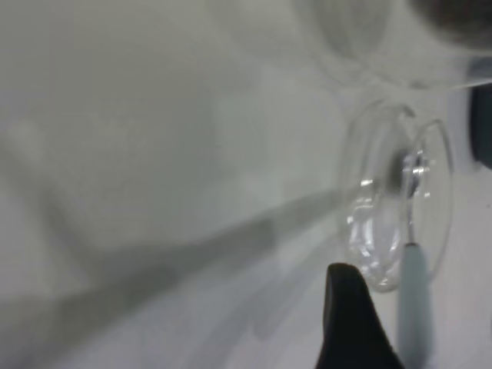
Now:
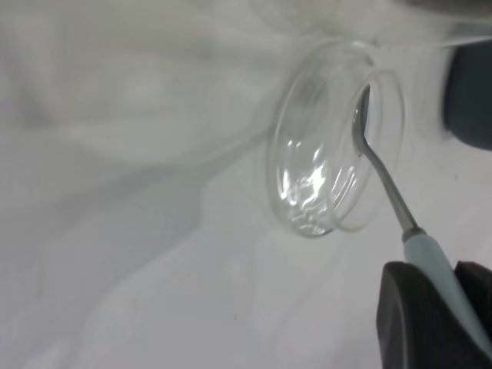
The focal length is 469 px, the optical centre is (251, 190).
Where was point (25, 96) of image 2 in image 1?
[168, 159]
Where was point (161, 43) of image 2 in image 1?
[260, 101]
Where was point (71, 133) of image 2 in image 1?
[201, 190]
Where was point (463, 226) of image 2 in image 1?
out of view
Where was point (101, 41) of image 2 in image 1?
[219, 105]
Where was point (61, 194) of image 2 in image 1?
[195, 248]
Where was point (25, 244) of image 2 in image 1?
[172, 298]
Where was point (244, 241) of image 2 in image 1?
hidden
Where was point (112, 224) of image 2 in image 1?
[233, 273]
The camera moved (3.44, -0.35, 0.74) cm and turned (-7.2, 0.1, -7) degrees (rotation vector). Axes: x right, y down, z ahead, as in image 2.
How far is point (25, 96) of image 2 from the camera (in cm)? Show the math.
In image 1: (168, 159)
Lens distortion: small
With the camera's turn undone = (168, 159) rotated by (7.2, -0.1, 7) degrees = (174, 89)
Shift in x = 174 − 25 = 149 px
Pixels from centre = 174 − 251 = -77 px
Depth = (focal length × move right − pixels from centre × move ahead) / shift = (469 × 3.44 − (-77) × 0.74) / 149 = (1613.36 − (-56.98)) / 149 = 1670.34 / 149 = 11.2 cm
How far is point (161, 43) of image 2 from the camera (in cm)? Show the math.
In image 1: (260, 101)
Lens distortion: small
With the camera's turn undone = (260, 101) rotated by (7.2, -0.1, 7) degrees = (274, 40)
Shift in x = 274 − 161 = 113 px
Pixels from centre = 274 − 251 = 23 px
Depth = (focal length × move right − pixels from centre × move ahead) / shift = (469 × 3.44 − 23 × 0.74) / 113 = (1613.36 − 17.02) / 113 = 1596.34 / 113 = 14.1 cm
